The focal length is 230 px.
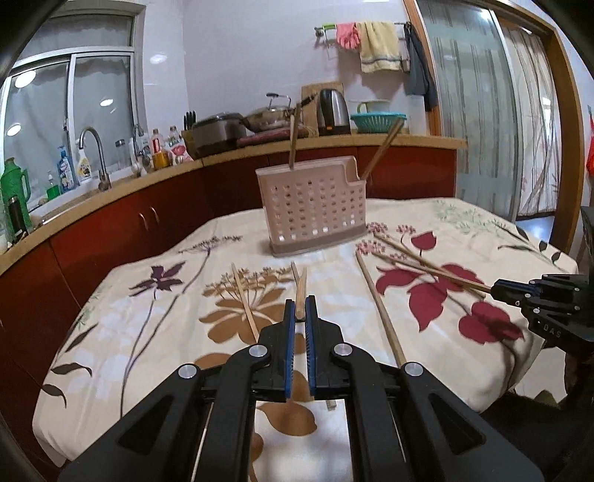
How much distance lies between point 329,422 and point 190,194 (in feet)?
3.32

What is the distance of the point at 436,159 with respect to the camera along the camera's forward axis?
65.8cm

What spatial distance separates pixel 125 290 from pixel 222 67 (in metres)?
1.64

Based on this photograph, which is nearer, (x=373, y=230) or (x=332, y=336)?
(x=332, y=336)

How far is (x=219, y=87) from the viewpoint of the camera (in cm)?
127.0

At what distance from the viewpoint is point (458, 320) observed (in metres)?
0.20

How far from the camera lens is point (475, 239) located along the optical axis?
0.35 m

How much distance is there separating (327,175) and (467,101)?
1574 millimetres

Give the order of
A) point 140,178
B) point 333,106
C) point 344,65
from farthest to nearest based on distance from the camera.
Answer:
point 344,65 → point 333,106 → point 140,178

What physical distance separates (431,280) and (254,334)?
0.793 feet

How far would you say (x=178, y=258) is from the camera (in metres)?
0.43

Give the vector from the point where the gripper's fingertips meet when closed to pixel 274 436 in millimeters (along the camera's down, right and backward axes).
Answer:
(112, -19, -3)

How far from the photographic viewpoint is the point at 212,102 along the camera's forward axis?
134.1cm

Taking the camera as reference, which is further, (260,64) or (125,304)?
(260,64)

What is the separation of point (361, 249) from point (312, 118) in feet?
3.59

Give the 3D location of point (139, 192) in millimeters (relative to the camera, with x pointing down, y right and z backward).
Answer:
(-207, -581, -662)

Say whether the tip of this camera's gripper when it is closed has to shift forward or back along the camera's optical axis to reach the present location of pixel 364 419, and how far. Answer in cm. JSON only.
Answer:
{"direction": "back", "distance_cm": 8.8}

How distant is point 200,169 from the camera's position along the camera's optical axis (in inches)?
37.89

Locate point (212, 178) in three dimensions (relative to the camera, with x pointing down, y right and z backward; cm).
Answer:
(-33.9, -40.8, -99.4)

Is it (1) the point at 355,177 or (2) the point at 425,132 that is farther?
(2) the point at 425,132

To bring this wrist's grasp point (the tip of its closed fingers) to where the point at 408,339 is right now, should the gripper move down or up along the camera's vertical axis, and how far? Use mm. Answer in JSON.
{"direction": "down", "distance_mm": 58}

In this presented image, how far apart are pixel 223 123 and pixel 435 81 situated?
4.008 ft

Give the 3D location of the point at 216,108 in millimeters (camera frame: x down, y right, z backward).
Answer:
(-1029, -598, -1360)

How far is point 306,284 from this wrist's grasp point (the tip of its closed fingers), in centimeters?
18.3

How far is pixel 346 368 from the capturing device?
0.07m

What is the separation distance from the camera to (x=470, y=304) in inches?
8.63

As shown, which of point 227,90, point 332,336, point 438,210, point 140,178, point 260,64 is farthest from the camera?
point 227,90
